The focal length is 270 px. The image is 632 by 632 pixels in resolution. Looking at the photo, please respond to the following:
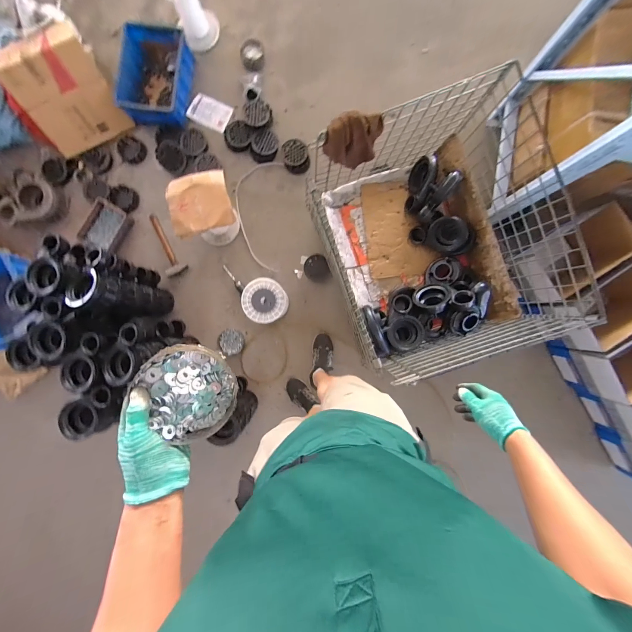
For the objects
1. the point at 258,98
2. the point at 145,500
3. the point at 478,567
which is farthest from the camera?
the point at 258,98

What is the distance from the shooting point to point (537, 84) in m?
1.109

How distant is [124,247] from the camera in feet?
4.511

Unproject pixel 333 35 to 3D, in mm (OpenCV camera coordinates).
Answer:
(89, -1458, 1405)

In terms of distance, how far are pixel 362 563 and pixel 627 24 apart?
1519mm

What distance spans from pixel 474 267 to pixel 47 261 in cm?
166.0

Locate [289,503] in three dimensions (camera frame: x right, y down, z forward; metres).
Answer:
(-0.030, 0.211, 0.305)

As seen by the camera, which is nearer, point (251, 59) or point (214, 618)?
point (214, 618)

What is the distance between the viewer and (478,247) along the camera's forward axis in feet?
3.649

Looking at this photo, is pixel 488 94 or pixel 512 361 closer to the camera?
pixel 488 94

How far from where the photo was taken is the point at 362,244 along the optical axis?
1202mm

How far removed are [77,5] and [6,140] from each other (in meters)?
0.745

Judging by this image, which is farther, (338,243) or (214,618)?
(338,243)

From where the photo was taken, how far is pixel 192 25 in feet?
4.057

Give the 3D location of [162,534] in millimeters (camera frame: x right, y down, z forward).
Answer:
(-184, 263, 325)

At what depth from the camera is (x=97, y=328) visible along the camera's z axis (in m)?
1.027

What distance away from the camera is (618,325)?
122.9 centimetres

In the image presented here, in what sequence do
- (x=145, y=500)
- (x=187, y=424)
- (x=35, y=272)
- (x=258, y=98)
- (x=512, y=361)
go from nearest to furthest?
(x=145, y=500), (x=187, y=424), (x=35, y=272), (x=258, y=98), (x=512, y=361)

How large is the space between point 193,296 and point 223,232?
36.0 centimetres

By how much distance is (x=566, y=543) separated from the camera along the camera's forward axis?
0.342 metres

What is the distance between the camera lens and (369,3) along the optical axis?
1.326 metres

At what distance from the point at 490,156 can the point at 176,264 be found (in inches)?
54.63

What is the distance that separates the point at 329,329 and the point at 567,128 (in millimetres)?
1230
